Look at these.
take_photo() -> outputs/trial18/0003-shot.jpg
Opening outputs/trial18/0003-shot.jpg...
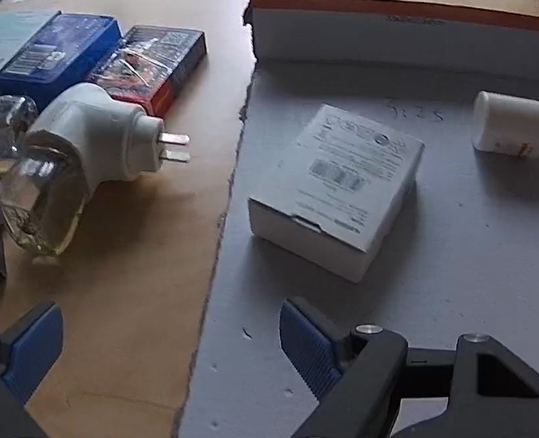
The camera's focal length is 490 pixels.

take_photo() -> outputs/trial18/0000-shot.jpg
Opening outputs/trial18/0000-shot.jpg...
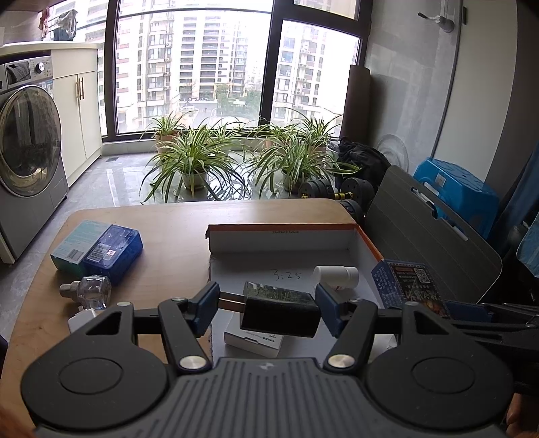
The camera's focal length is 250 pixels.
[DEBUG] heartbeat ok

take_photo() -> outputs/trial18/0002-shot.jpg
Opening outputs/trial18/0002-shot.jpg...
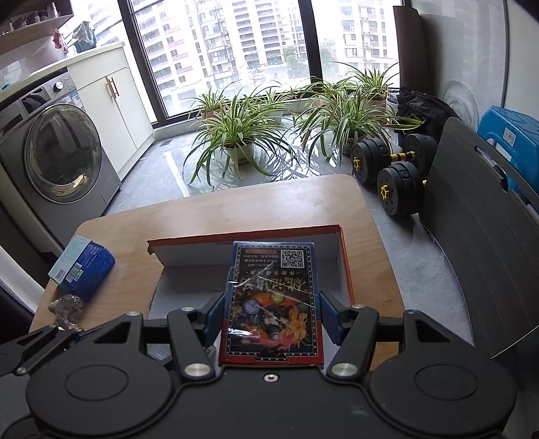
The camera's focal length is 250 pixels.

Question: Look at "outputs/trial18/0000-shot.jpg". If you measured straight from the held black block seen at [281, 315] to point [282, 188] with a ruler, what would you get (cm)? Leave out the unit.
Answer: 118.7

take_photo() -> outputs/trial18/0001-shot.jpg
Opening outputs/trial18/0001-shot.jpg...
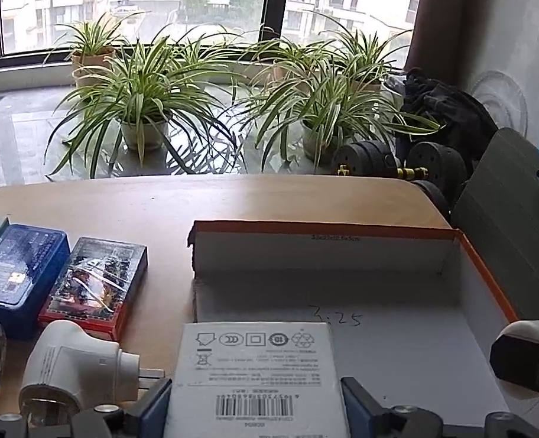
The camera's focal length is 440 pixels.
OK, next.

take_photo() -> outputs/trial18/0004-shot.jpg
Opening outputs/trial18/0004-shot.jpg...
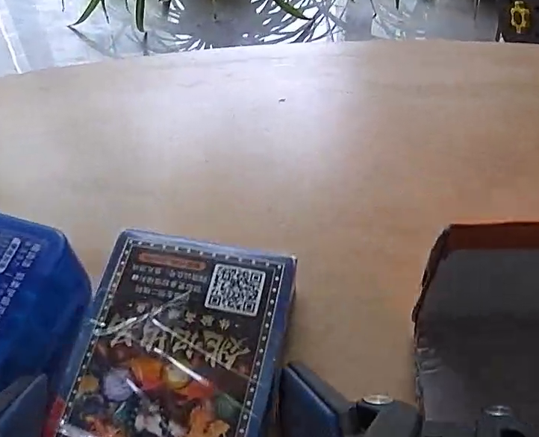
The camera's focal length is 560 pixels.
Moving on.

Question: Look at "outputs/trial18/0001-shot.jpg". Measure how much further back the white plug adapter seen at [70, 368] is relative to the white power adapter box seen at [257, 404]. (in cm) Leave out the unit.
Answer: 7.8

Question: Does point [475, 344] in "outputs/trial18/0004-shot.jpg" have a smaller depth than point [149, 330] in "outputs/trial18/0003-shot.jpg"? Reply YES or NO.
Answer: YES

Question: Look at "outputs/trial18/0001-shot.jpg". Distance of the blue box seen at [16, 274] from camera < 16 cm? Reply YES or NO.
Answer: NO

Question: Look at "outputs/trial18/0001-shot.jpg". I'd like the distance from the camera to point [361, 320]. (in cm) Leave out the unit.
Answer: 32.1

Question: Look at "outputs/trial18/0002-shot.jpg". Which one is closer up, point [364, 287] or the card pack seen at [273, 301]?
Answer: card pack seen at [273, 301]

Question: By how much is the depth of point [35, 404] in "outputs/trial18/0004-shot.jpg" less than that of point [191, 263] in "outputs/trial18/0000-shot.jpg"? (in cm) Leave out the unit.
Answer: 21.8

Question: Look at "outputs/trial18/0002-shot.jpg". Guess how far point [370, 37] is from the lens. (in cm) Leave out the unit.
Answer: 117.6

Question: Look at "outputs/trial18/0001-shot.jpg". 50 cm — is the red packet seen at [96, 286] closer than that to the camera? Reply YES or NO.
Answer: YES

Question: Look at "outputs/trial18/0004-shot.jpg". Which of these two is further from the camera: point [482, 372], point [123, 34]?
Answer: point [123, 34]

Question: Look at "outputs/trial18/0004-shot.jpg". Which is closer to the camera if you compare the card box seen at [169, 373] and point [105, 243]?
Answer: card box seen at [169, 373]

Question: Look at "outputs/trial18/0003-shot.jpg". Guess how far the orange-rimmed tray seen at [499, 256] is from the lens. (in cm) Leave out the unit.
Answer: 22.2

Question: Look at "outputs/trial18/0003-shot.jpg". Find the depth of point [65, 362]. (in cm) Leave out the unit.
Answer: 19.6

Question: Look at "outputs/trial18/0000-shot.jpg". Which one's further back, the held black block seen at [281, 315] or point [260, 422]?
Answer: held black block seen at [281, 315]

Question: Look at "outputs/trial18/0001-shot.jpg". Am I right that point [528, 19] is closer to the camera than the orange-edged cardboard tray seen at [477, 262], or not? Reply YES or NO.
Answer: NO

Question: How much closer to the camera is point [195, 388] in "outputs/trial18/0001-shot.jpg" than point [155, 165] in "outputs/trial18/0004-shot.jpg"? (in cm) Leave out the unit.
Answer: 8.7

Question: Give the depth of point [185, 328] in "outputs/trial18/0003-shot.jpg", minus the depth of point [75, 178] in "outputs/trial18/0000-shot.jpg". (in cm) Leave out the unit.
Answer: -99.1

